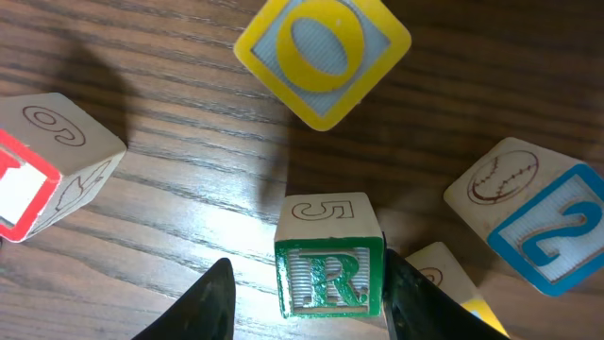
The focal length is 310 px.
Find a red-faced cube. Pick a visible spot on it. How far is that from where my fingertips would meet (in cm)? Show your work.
Where the fingertips would meet: pixel (298, 281), depth ≈ 9.5 cm
Red-faced cube: pixel (61, 152), depth ≈ 8.6 cm
Forward = object depth − fingertip depth = 8.6 − 9.5 = -0.9 cm
Right of the fingertips ≈ -6.7 cm
Down from the fingertips ≈ -3.9 cm
Total distance = √(forward² + right² + down²) = √((-0.9)² + (-6.7)² + (-3.9)²) = 7.8 cm
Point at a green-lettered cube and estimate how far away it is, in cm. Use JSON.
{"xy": [327, 236], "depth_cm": 8.3}
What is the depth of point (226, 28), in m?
0.095
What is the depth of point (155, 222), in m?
0.118
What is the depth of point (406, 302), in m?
0.072
